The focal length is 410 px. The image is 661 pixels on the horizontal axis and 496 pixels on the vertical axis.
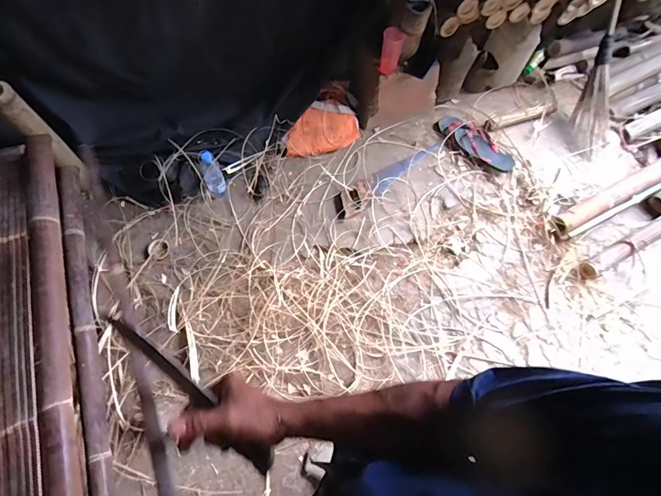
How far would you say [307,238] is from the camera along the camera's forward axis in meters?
1.479

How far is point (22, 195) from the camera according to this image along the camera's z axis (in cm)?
115.7

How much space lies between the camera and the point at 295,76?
149.2 centimetres

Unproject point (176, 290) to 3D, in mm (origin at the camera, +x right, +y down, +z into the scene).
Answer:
(-532, 145, 1384)

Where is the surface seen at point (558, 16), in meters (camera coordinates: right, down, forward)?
(0.796, -0.810, 1.430)

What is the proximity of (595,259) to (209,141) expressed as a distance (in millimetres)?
1475

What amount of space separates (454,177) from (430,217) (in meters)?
0.192

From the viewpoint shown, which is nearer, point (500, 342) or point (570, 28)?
point (500, 342)

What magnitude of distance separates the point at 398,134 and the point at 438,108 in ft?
0.665

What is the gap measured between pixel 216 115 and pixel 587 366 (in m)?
1.539

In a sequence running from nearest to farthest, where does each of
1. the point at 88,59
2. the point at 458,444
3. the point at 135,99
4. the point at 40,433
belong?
the point at 458,444, the point at 40,433, the point at 88,59, the point at 135,99

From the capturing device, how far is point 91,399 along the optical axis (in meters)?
1.123

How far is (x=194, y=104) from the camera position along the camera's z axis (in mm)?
1438

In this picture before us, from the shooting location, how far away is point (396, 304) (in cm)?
141.3

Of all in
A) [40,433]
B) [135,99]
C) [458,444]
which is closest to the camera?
[458,444]

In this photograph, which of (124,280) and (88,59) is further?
(124,280)

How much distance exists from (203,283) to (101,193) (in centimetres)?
53.4

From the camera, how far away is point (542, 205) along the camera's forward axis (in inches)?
61.23

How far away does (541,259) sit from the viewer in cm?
150.8

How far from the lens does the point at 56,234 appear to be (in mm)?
1122

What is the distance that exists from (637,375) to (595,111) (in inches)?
38.52

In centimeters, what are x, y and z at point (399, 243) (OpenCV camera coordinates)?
(25.3, -1.6, 149.9)

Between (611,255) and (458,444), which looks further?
(611,255)
